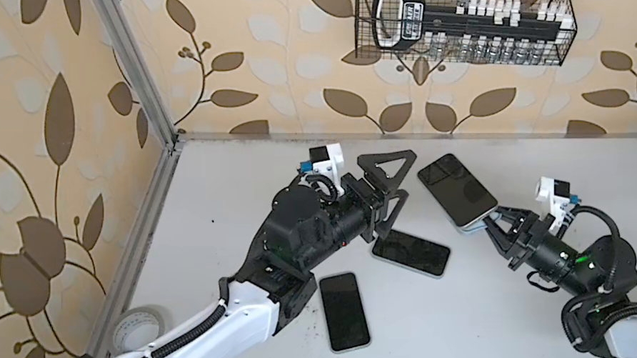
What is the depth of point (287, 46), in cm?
107.6
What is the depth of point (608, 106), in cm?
118.8
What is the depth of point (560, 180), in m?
0.795
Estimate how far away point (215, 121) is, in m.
1.238
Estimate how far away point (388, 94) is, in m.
1.172
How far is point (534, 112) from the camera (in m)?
1.207
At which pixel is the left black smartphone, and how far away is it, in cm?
(346, 318), 93.1 cm
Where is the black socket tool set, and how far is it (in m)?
(473, 28), 0.850 m
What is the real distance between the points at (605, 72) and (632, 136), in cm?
20.7
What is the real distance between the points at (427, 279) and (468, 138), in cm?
40.0
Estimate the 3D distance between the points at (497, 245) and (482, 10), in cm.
37.3
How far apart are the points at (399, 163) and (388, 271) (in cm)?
36.4
